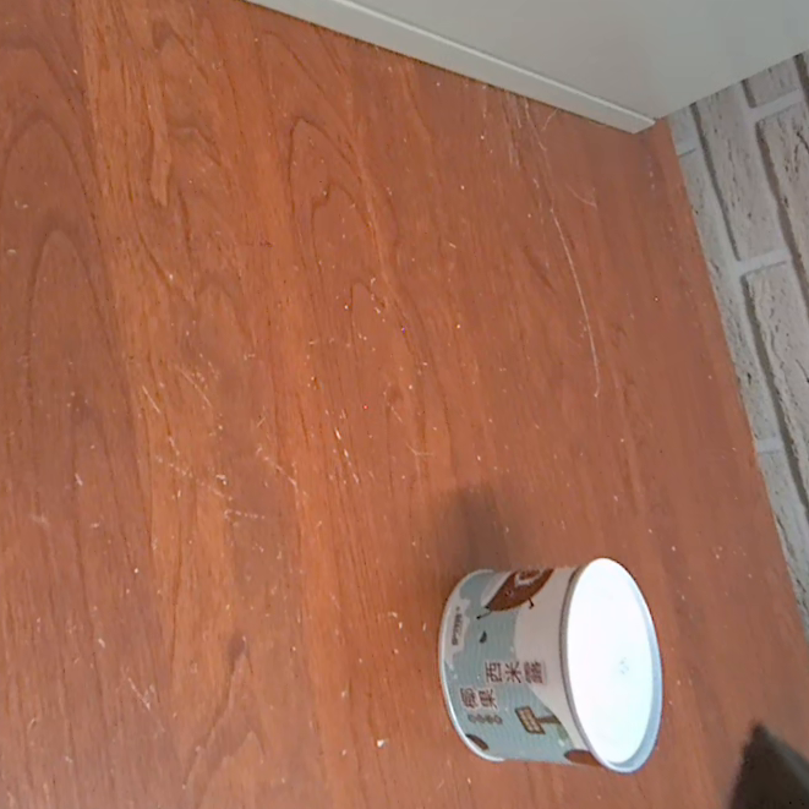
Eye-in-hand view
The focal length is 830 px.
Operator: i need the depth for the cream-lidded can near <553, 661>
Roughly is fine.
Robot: Approximately 0.32 metres.
